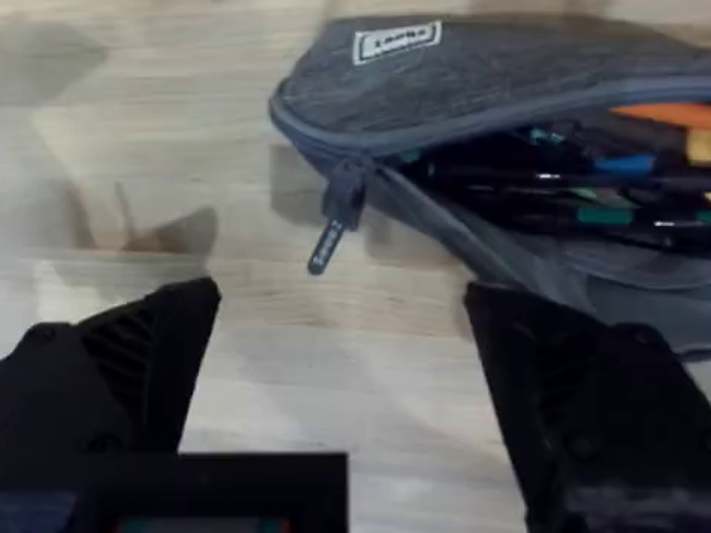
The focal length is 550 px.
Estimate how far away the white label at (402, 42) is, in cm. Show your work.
Physical span ~ 3.6 cm
Edge pixels: (354, 49), (441, 37)
Span in the image = sqrt((441 - 354)**2 + (49 - 37)**2) = 88 px
Depth = focal length * physical span / span in the image = 550 * 3.6 / 88 = 22.5 cm
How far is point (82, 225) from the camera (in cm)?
35.1
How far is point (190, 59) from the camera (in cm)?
29.6
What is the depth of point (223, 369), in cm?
37.1
